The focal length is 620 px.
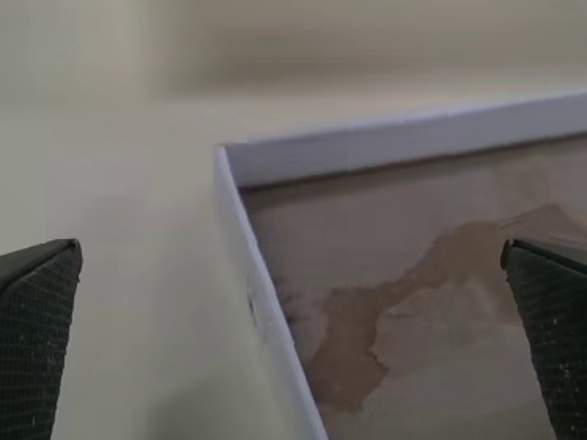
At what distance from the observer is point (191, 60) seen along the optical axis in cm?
19.4

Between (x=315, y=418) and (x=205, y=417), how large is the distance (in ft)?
0.078

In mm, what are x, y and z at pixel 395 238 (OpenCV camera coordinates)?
(26, 5, 164)

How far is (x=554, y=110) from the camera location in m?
0.193

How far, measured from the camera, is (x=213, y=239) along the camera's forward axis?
15.4 centimetres

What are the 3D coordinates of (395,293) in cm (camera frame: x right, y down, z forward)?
(2.5, 1.8, 15.4)

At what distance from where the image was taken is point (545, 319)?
9.4 cm

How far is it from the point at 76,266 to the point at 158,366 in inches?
1.65

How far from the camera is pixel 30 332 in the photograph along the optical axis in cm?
7.6

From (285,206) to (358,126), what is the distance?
0.097 feet

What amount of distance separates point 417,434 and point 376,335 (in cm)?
2.4

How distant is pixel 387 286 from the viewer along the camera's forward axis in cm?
15.4

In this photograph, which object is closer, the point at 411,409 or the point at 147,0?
the point at 411,409

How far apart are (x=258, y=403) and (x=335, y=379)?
0.018 metres

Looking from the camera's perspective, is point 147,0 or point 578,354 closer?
point 578,354

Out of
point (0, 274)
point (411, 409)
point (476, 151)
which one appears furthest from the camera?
point (476, 151)

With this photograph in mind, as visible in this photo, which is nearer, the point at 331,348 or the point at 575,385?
the point at 575,385

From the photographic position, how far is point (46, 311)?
0.083 metres

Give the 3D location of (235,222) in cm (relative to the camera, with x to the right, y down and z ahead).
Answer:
(-1.4, 0.1, 14.7)

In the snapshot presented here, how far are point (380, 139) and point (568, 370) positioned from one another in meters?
0.098

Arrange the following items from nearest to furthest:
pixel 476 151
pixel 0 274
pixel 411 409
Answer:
pixel 0 274 < pixel 411 409 < pixel 476 151

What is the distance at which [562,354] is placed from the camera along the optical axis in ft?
0.289

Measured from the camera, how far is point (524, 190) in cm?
18.5
